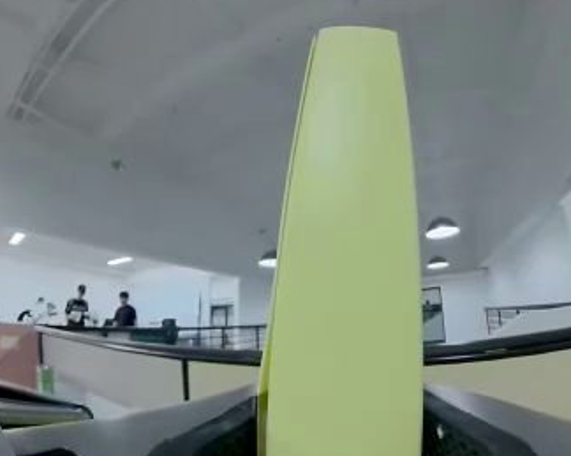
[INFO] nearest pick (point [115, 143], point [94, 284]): point [115, 143]
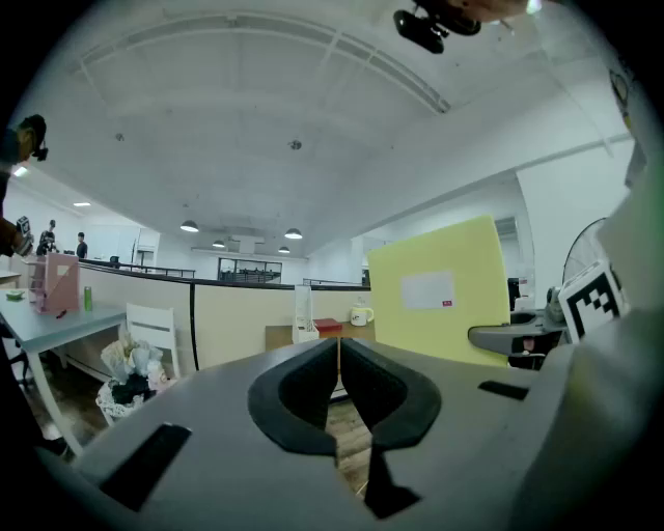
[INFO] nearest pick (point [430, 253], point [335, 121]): point [430, 253]
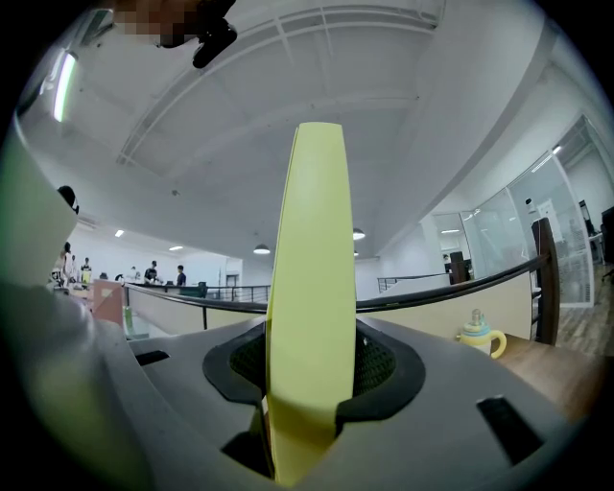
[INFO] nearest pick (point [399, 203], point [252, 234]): point [399, 203]
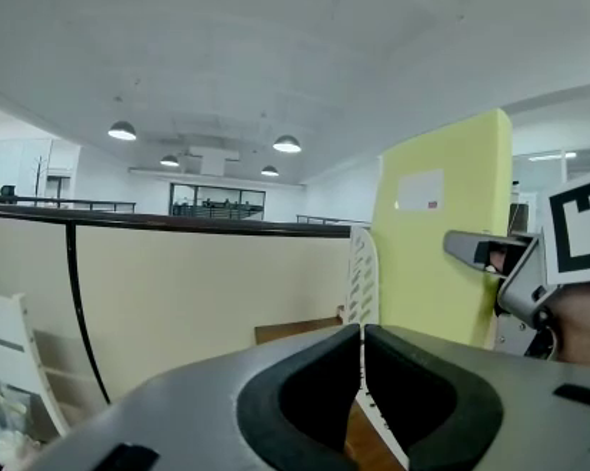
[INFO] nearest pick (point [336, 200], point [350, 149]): point [350, 149]
